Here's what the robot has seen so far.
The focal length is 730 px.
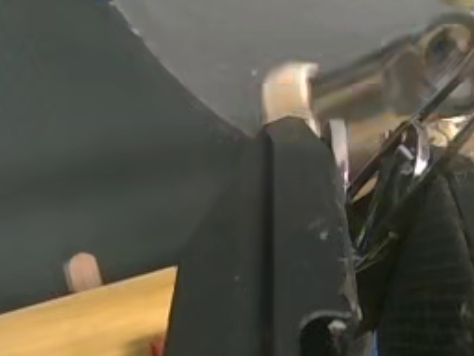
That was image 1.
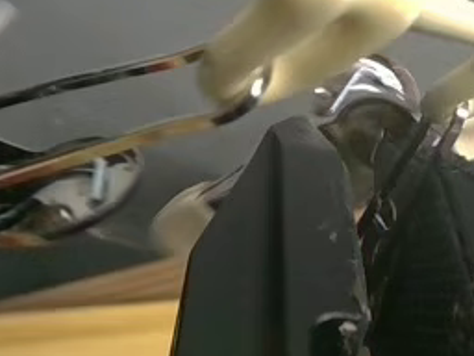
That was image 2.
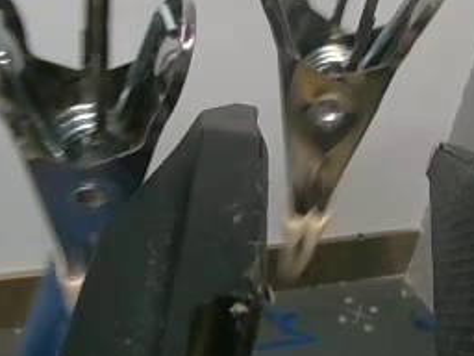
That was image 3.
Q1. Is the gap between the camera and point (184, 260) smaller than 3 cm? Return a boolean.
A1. false

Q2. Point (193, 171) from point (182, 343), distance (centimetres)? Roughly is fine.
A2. approximately 2 cm

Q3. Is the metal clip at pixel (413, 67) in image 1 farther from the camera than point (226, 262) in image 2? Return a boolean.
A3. true

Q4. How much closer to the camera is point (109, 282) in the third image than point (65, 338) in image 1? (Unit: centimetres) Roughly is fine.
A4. 25 cm

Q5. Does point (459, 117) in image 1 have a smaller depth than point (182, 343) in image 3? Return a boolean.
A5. false

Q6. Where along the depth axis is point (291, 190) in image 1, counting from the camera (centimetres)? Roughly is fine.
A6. approximately 7 cm

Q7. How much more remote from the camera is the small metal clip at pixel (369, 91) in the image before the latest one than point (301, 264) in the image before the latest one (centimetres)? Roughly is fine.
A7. approximately 3 cm

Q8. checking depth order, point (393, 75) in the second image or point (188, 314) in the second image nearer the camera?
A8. point (188, 314) in the second image

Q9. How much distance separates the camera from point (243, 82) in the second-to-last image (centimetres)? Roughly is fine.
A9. approximately 8 cm

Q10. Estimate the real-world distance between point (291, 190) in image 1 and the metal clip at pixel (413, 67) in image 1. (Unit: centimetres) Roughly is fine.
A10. approximately 3 cm

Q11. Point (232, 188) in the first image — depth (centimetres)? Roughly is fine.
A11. approximately 8 cm

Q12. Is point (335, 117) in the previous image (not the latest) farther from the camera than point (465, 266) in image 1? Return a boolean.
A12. true

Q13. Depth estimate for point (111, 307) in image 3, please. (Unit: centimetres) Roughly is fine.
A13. approximately 7 cm

